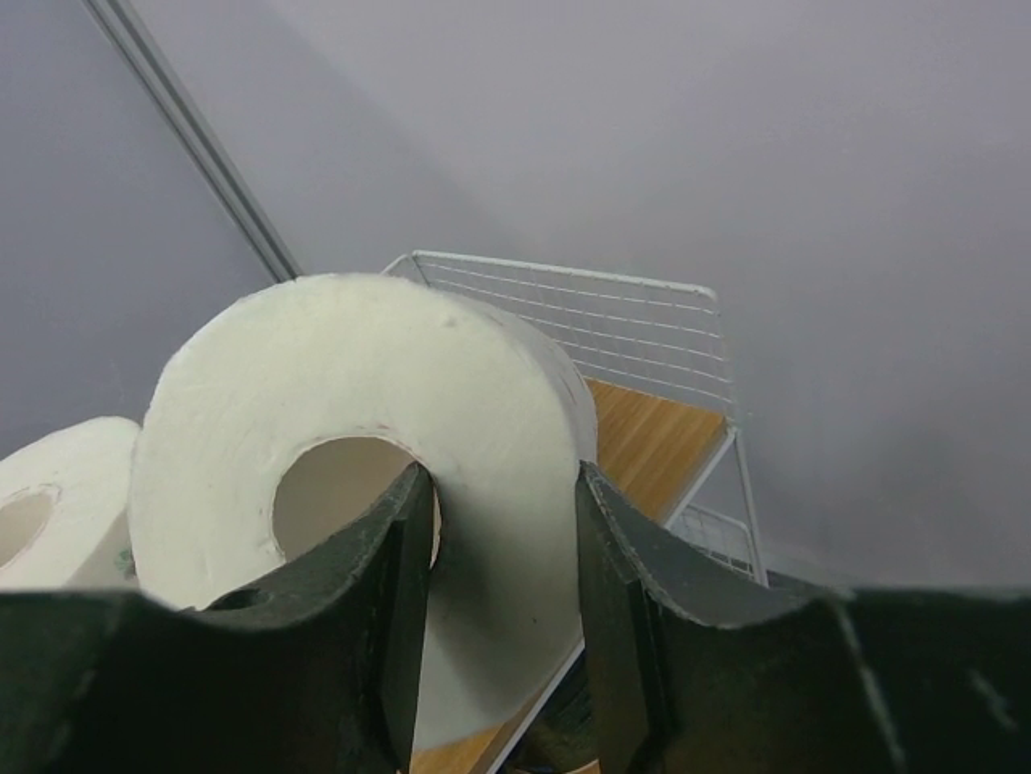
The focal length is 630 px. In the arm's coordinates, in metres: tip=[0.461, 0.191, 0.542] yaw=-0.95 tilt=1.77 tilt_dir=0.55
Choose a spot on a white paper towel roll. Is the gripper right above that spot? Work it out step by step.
White paper towel roll: pixel (66, 482)
Spot straight below the gripper: (504, 476)
Offset right in the picture ≈ -0.157 m
Offset up in the picture ≈ 0.043 m
Picture right, in the arm's axes = (cos(yaw), sin(yaw)) = (cos(-0.95), sin(-0.95)) = (0.582, -0.813)
Picture up, in the arm's axes = (-sin(yaw), cos(yaw)) = (0.813, 0.582)
Move = offset right * picture right + offset up * picture up = -0.157 * (0.582, -0.813) + 0.043 * (0.813, 0.582) = (-0.056, 0.153) m
Target = tip + move = (0.461, 0.191) + (-0.056, 0.153) = (0.405, 0.344) m
Length of the move = sqrt((-0.056)^2 + 0.153^2) = 0.163 m
Lined up (within 0.02 m)? 0.163 >= 0.02, so no
